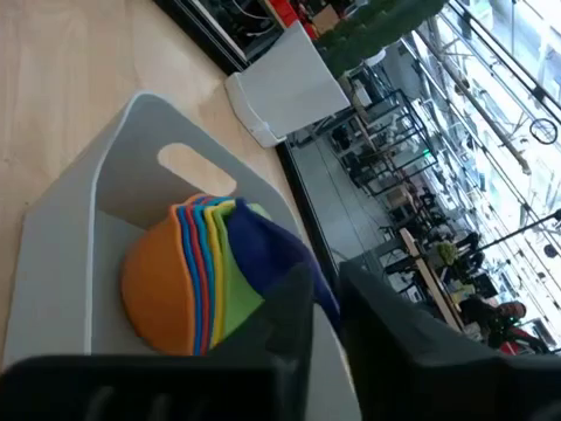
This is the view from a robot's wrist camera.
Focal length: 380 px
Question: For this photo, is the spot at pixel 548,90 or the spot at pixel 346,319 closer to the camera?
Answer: spot at pixel 346,319

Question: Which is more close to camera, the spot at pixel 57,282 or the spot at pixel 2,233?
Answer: spot at pixel 57,282

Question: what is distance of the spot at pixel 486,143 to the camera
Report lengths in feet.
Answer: 12.7

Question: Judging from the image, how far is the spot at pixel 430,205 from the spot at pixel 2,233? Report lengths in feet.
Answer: 13.8

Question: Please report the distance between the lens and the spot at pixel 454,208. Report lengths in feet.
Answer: 12.9

